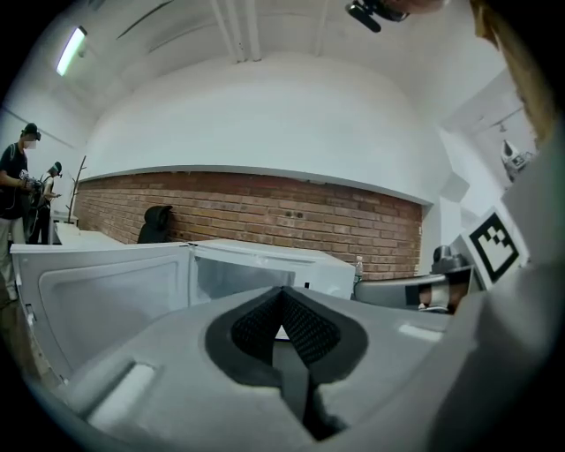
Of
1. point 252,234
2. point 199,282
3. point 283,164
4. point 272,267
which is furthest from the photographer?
point 252,234

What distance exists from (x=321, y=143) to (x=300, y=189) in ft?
1.062

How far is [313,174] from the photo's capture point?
0.735 m

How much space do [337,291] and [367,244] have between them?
2.318 ft

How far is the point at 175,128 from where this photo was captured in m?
0.782

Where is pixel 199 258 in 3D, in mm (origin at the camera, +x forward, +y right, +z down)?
(346, -245, 100)

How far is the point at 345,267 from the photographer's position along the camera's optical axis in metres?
0.298

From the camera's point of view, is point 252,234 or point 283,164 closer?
point 283,164

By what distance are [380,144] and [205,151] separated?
121.0 cm

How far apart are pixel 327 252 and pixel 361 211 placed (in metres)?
0.378

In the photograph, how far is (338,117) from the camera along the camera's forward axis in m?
0.755

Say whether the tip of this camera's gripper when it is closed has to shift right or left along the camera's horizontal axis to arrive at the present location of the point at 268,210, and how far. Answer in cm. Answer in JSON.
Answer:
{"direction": "left", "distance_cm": 9.7}

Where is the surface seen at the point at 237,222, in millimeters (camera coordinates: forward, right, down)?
(837, -291, -8)

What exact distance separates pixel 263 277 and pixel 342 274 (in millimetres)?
392

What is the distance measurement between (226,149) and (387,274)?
142.7 cm

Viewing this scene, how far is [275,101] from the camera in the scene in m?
0.779

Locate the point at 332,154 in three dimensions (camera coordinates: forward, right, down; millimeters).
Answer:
(731, 303, -430)

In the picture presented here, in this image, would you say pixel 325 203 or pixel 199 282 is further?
pixel 325 203

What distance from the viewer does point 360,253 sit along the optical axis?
0.820 metres

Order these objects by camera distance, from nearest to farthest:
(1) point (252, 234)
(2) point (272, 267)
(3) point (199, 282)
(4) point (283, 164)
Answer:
1. (2) point (272, 267)
2. (3) point (199, 282)
3. (4) point (283, 164)
4. (1) point (252, 234)

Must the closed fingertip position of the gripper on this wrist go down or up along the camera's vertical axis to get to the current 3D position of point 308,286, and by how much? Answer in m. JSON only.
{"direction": "down", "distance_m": 0.105}

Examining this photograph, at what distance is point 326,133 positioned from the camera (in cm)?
74.5

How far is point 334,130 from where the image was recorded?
747mm

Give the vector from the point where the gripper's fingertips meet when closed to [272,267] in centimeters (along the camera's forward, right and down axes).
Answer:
(21.7, -3.5, 5.8)

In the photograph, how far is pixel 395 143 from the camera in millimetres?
735

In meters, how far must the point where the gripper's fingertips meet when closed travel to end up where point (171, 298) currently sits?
0.341

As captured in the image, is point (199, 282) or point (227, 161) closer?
point (199, 282)
